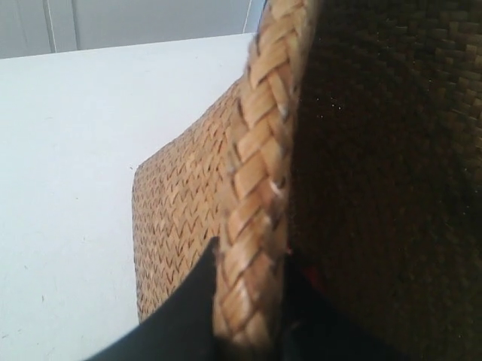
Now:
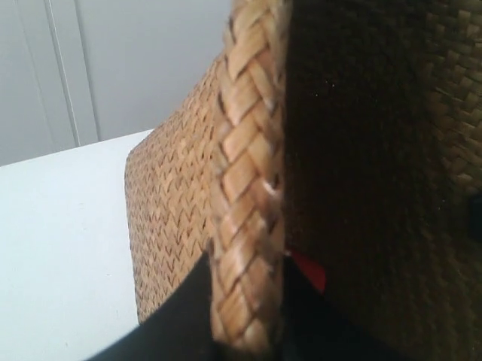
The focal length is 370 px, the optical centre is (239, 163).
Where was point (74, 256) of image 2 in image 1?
[41, 177]
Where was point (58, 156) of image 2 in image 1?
[31, 64]
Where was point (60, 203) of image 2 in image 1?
[30, 117]
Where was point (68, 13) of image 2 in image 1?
out of view
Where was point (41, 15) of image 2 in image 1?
out of view
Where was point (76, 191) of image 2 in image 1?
[49, 106]
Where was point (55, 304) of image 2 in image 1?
[17, 225]
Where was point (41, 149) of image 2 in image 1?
[13, 53]
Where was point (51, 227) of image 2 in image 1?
[18, 142]
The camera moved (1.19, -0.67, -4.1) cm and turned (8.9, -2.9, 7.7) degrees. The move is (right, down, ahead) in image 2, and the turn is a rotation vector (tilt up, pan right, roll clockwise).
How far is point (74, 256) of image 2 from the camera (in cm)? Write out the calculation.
Same point in image 1: (41, 177)
Lens distortion: small
Corrected for the turn = (41, 177) rotated by (-8.9, 2.9, -7.7) degrees = (68, 259)
Shift in x = 68 - 74 = -6 px, too small to triangulate
Estimated depth ≈ 48.3 cm
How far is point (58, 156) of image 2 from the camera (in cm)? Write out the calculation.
Same point in image 1: (31, 64)
Lens distortion: small
Corrected for the turn = (31, 64) rotated by (-8.9, 2.9, -7.7) degrees = (52, 151)
Shift in x = 52 - 58 = -6 px, too small to triangulate
Estimated depth ≈ 66.1 cm
